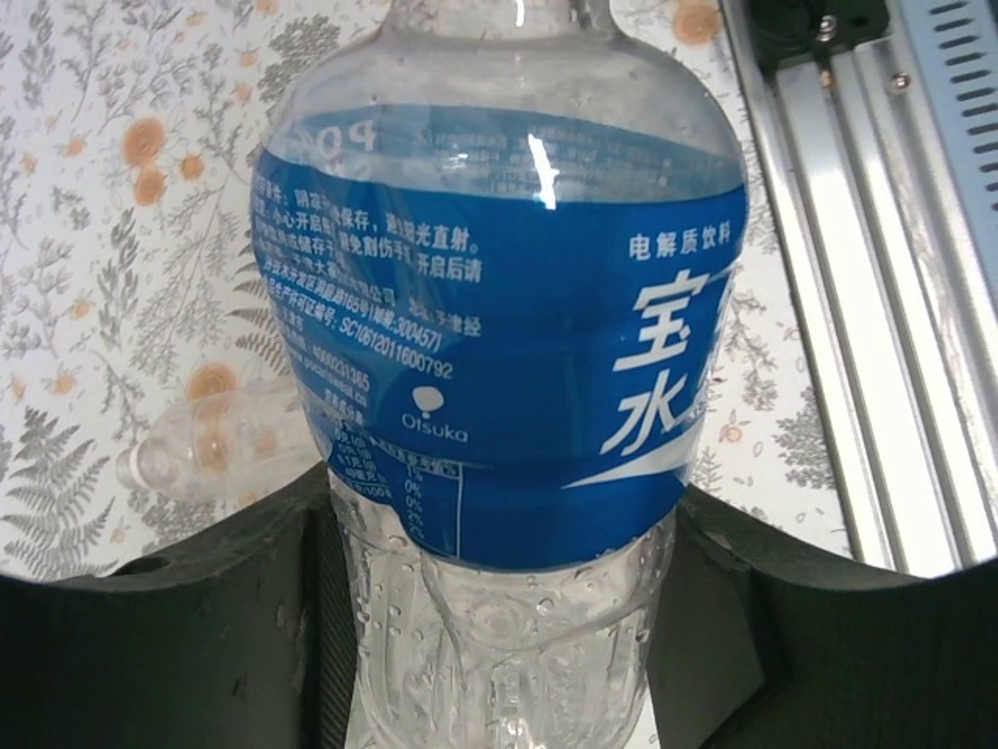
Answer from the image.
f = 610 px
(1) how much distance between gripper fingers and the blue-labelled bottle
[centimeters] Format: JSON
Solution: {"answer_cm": 10.0}
